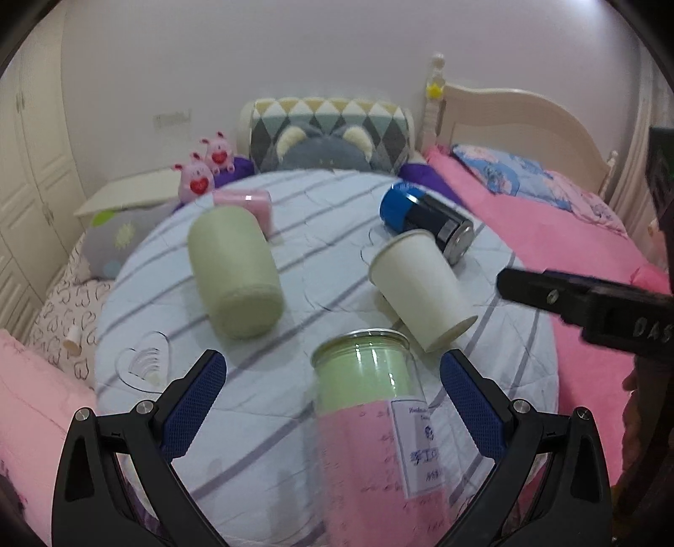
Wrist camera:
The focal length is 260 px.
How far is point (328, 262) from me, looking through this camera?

0.282 metres.

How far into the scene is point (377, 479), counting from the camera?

0.089 metres.

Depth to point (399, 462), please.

0.093 metres.

